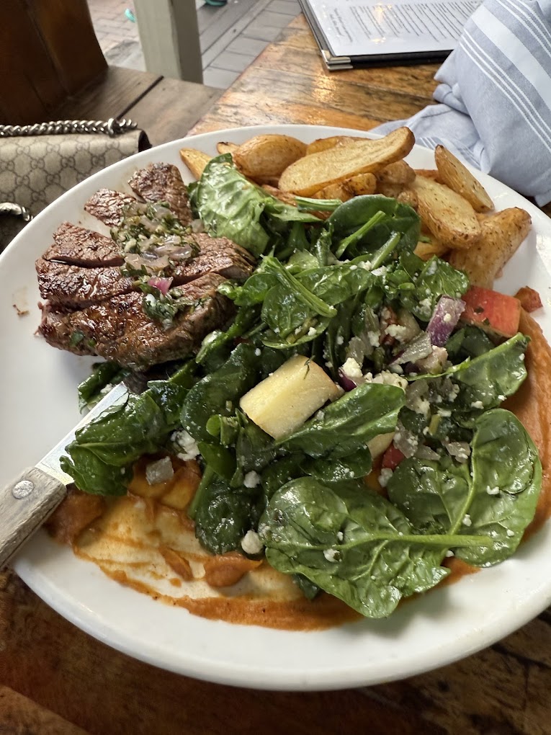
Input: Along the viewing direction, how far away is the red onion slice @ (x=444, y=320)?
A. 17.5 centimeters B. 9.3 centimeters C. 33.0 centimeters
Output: C
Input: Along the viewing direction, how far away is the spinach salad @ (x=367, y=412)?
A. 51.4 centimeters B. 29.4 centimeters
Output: B
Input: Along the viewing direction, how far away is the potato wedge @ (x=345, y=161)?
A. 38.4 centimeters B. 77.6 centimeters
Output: A
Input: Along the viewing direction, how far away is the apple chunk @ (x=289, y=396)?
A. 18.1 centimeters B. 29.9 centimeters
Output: B
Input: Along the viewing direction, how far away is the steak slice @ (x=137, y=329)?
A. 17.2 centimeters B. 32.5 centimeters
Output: B
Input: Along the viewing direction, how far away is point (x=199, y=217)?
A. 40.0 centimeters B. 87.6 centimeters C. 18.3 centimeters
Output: A
